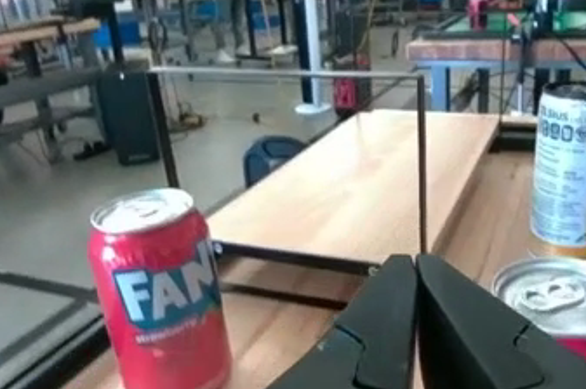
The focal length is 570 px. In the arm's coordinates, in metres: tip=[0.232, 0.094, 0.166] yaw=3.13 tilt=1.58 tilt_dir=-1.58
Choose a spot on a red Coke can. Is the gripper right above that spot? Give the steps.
Red Coke can: at (576, 320)
Going straight down, the gripper lands: below the picture
Gap right in the picture ≈ 0.060 m
Gap up in the picture ≈ 0.074 m
Picture right, in the arm's axes = (cos(yaw), sin(yaw)) = (cos(3.13), sin(3.13)) = (-1.000, 0.012)
Picture up, in the arm's axes = (-sin(yaw), cos(yaw)) = (-0.012, -1.000)
Move = gap right × picture right + gap up × picture up = 0.060 × (-1.000, 0.012) + 0.074 × (-0.012, -1.000) = (-0.061, -0.073) m
New position = tip + move = (0.232, 0.094) + (-0.061, -0.073) = (0.171, 0.021) m
Distance to move = √((-0.061)² + (-0.073)²) = 0.095 m
Lined up (within 0.02 m)? 0.095 ≥ 0.02, so no
